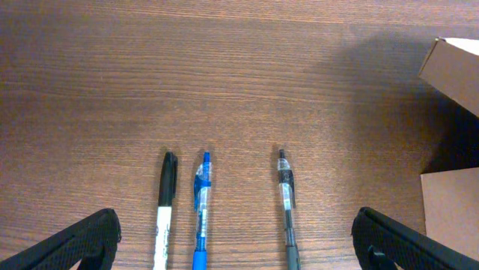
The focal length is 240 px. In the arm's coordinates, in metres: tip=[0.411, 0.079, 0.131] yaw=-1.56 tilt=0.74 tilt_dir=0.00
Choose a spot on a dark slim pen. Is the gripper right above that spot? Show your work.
Dark slim pen: at (287, 199)
Going straight down, the gripper lands at: (237, 212)
Error right in the image ~ 0.047 m
Error up in the image ~ 0.012 m
Image right, in the arm's axes = (cos(yaw), sin(yaw)) = (cos(-1.56), sin(-1.56)) = (0.011, -1.000)
Image up, in the arm's axes = (-sin(yaw), cos(yaw)) = (1.000, 0.011)
Move = error right * image right + error up * image up = 0.047 * (0.011, -1.000) + 0.012 * (1.000, 0.011) = (0.013, -0.047) m
Goal = tip + move = (0.411, 0.079) + (0.013, -0.047) = (0.424, 0.032) m
Distance to move = sqrt(0.013**2 + (-0.047)**2) = 0.049 m
Lined up (within 0.02 m)? 0.049 >= 0.02, so no
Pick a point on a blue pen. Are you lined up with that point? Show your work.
Blue pen: at (200, 210)
Going straight down, the gripper lands at: (237, 212)
Error right in the image ~ -0.033 m
Error up in the image ~ 0.001 m
Image right, in the arm's axes = (cos(yaw), sin(yaw)) = (cos(-1.56), sin(-1.56)) = (0.011, -1.000)
Image up, in the arm's axes = (-sin(yaw), cos(yaw)) = (1.000, 0.011)
Move = error right * image right + error up * image up = -0.033 * (0.011, -1.000) + 0.001 * (1.000, 0.011) = (0.001, 0.033) m
Goal = tip + move = (0.411, 0.079) + (0.001, 0.033) = (0.412, 0.112) m
Distance to move = sqrt(0.001**2 + 0.033**2) = 0.033 m
Lined up (within 0.02 m)? 0.033 >= 0.02, so no
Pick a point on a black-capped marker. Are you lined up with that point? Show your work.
Black-capped marker: at (166, 202)
Going straight down, the gripper lands at: (237, 212)
Error right in the image ~ -0.064 m
Error up in the image ~ 0.008 m
Image right, in the arm's axes = (cos(yaw), sin(yaw)) = (cos(-1.56), sin(-1.56)) = (0.011, -1.000)
Image up, in the arm's axes = (-sin(yaw), cos(yaw)) = (1.000, 0.011)
Move = error right * image right + error up * image up = -0.064 * (0.011, -1.000) + 0.008 * (1.000, 0.011) = (0.007, 0.064) m
Goal = tip + move = (0.411, 0.079) + (0.007, 0.064) = (0.418, 0.143) m
Distance to move = sqrt(0.007**2 + 0.064**2) = 0.064 m
Lined up (within 0.02 m)? 0.064 >= 0.02, so no
